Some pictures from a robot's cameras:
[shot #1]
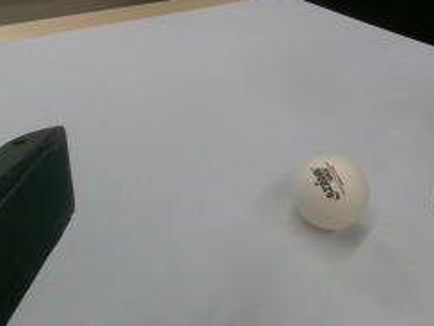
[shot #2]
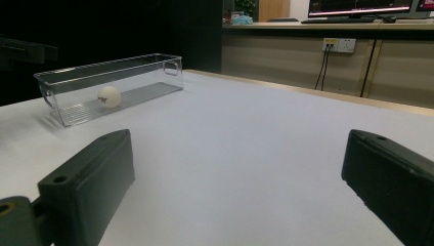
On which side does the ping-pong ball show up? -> Left
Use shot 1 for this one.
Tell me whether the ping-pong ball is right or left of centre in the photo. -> Right
